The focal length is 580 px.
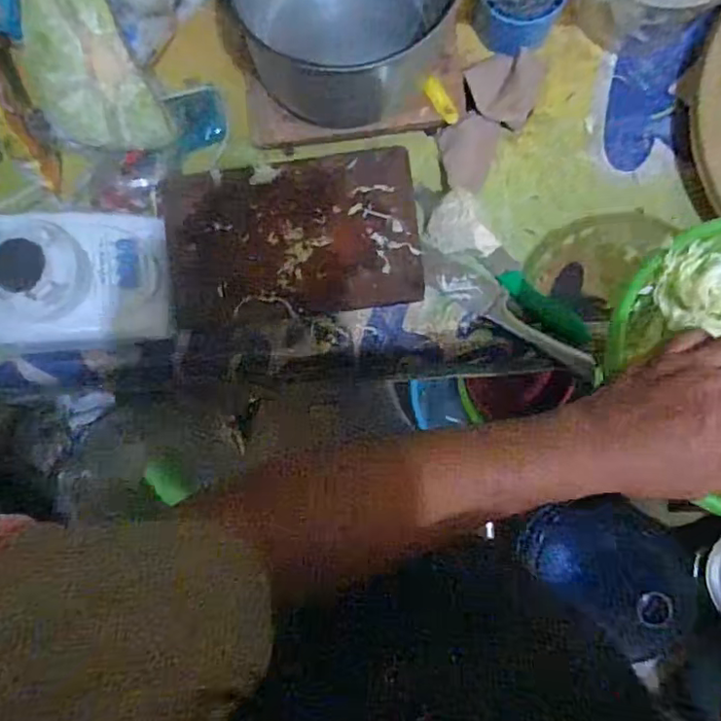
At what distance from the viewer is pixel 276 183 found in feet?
2.108

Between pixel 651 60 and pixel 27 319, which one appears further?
pixel 651 60

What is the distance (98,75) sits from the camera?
0.600m

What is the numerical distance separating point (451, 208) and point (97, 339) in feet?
1.361

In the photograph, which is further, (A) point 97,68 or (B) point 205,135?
(B) point 205,135

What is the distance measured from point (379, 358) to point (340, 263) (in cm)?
11.9

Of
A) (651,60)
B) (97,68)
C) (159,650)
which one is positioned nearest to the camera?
(159,650)

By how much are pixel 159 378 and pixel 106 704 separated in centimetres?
46.5

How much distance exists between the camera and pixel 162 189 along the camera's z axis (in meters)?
0.658

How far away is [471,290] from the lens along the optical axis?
2.137ft

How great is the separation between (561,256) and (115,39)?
52.0 centimetres

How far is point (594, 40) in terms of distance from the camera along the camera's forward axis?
2.254ft

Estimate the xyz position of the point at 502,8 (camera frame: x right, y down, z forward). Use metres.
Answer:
(0.154, -0.382, 0.641)

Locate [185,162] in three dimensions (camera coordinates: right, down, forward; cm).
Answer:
(-19.8, -22.3, 66.4)

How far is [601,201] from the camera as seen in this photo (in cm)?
66.6

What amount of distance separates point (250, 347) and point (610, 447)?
0.437 m

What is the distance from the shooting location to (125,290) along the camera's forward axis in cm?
64.5

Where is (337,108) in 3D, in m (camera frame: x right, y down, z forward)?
(-0.026, -0.279, 0.652)

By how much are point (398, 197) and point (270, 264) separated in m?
0.158

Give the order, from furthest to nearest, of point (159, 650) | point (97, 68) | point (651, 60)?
point (651, 60)
point (97, 68)
point (159, 650)

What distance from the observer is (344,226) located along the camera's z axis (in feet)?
2.077

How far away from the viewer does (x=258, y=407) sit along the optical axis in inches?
27.10

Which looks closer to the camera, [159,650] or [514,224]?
[159,650]
